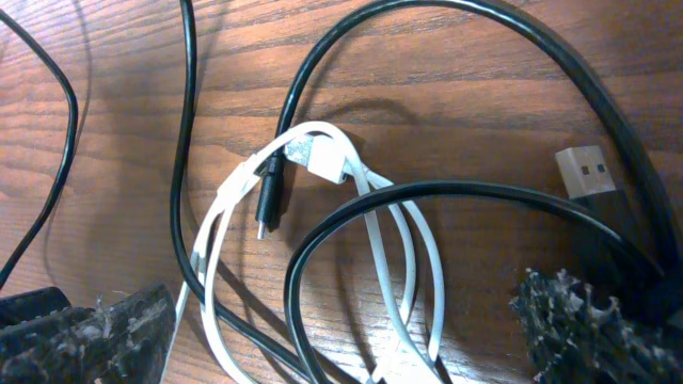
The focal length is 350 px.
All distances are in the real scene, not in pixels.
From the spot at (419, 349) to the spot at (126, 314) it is 3.2 inches.
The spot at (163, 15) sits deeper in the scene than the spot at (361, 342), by 2.4 inches.
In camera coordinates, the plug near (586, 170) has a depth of 3.6 inches.
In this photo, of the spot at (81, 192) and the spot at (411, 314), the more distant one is the spot at (81, 192).
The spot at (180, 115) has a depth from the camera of 6.5 inches.
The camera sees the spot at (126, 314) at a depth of 3.0 inches.
